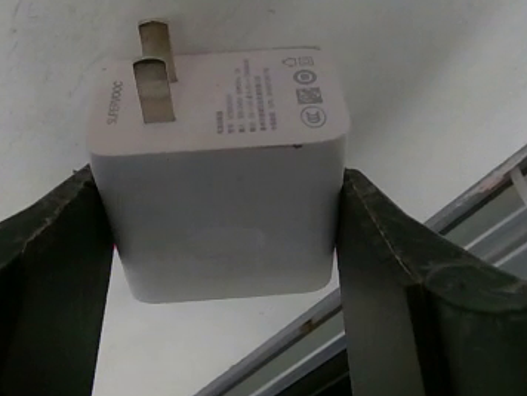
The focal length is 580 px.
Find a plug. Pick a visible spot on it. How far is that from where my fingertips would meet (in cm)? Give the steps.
Where the fingertips would meet: at (228, 180), depth ≈ 14.9 cm
Plug: at (216, 169), depth ≈ 11.7 cm
Forward = object depth - fingertip depth = 11.7 - 14.9 = -3.2 cm
Right of the fingertips ≈ -0.1 cm
Down from the fingertips ≈ -0.6 cm
Distance = √(forward² + right² + down²) = √((-3.2)² + (-0.1)² + (-0.6)²) = 3.3 cm
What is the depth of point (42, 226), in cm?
9.9
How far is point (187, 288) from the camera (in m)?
0.145
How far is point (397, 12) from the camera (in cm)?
13.2
